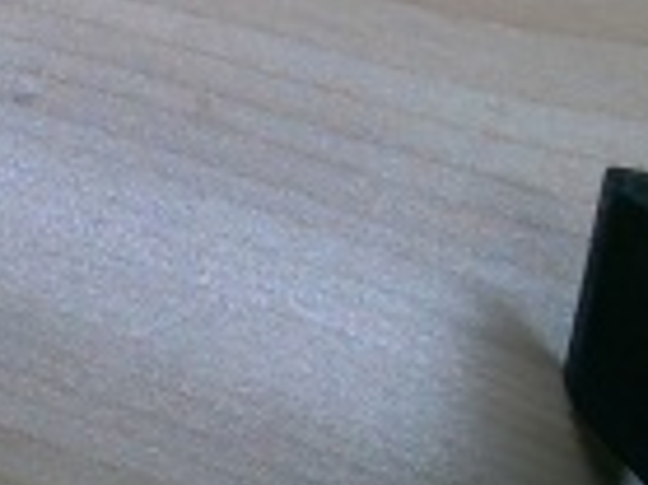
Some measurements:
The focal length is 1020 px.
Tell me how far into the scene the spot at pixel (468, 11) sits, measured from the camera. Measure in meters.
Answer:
0.13
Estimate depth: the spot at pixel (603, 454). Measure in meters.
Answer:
0.11
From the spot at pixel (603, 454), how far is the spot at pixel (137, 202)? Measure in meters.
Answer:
0.05
